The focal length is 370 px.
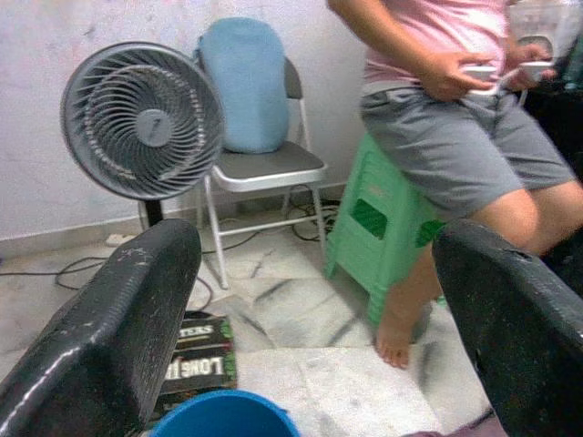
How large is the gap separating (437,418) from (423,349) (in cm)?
20.7

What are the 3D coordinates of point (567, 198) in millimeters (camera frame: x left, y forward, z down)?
(-661, 885, -48)

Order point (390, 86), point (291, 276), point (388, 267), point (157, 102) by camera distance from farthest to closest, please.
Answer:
1. point (291, 276)
2. point (388, 267)
3. point (390, 86)
4. point (157, 102)

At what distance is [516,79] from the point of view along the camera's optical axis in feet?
2.979

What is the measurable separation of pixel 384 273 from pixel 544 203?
43.6 centimetres

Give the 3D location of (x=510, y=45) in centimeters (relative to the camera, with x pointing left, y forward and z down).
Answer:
(-54.2, 91.6, -43.1)

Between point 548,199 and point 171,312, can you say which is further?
point 548,199

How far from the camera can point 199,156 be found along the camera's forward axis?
0.668m

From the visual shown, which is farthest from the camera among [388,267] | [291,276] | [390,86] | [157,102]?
[291,276]

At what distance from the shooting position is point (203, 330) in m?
0.893

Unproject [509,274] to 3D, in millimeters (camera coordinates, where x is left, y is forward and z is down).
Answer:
(-41, 70, 11)

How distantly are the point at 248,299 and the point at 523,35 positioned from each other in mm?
1043

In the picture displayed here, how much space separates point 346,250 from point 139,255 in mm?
1152

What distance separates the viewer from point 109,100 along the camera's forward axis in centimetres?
57.3

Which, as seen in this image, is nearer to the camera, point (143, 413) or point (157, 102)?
point (143, 413)

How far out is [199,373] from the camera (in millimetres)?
817

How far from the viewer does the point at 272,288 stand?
1.241m

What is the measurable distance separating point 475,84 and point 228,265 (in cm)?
94.2

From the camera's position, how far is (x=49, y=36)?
3.510 ft

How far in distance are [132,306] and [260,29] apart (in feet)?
4.362

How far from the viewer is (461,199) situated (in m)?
0.744

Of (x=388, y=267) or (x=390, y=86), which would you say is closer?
(x=390, y=86)

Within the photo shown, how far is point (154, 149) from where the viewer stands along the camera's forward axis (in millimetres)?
626
